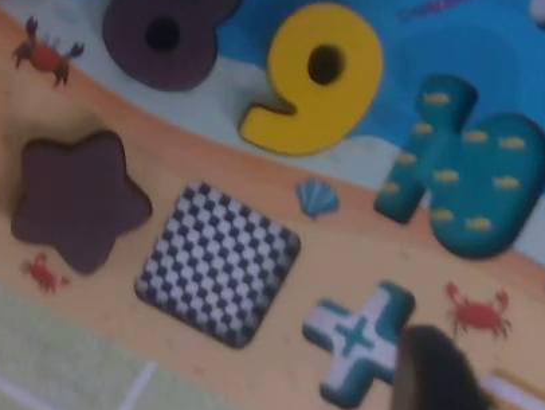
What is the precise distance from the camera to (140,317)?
20.8cm

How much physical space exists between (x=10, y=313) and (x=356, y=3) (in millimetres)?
119

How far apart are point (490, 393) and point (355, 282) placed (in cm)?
4.7

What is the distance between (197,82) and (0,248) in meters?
0.066

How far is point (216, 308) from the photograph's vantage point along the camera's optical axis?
0.211 m

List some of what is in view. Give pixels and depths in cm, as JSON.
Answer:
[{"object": "board", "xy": [196, 147], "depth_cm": 20.6}]

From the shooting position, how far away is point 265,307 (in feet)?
0.696

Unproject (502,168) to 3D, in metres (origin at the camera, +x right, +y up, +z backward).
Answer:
(0.059, 0.009, -0.217)

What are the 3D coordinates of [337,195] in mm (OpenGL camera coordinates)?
(17, 2, -212)

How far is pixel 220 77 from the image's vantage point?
206 mm

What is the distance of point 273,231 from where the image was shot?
0.690 feet

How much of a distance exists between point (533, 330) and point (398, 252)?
42mm

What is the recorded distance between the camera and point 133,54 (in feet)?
0.652

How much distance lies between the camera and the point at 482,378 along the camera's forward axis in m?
0.221

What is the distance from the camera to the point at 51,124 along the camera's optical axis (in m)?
0.201
